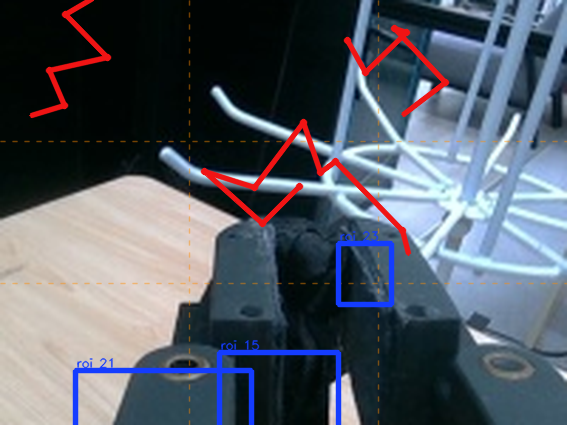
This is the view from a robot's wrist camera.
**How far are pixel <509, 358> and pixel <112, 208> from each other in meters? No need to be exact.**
about 0.6 metres

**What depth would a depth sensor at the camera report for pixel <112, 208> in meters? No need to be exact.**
about 0.6 metres

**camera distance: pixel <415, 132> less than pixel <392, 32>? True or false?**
false

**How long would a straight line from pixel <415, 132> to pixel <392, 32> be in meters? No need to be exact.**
about 1.6 metres

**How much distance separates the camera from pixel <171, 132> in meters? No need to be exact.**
about 1.5 metres

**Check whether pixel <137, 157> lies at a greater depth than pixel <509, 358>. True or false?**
true

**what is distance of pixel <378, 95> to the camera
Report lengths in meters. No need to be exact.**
about 1.7 metres

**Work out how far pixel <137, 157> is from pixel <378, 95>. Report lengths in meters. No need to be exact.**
about 0.7 metres

